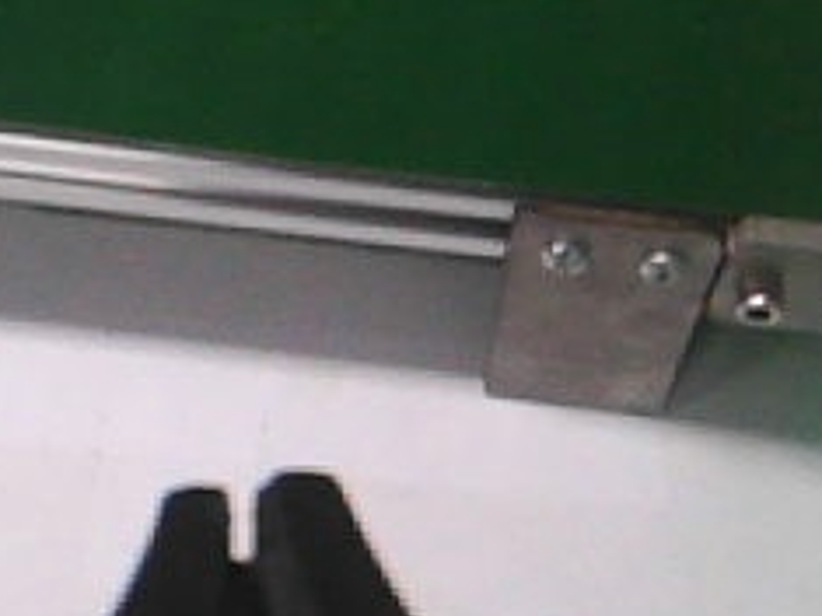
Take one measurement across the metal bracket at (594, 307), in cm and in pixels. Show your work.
True span ≈ 3.3 cm
Edge pixels: (501, 294), (699, 322)
Span in pixels = √((699 - 501)² + (322 - 294)²) = 200 px
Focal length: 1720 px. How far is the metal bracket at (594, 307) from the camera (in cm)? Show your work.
Depth = focal length × true span / span in pixels = 1720 × 3.3 / 200 = 28.4 cm
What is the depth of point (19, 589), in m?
0.31
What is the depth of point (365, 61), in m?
0.28
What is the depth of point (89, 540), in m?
0.31
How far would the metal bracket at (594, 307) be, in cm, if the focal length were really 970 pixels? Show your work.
Depth = focal length × true span / span in pixels = 970 × 3.3 / 200 = 16.0 cm
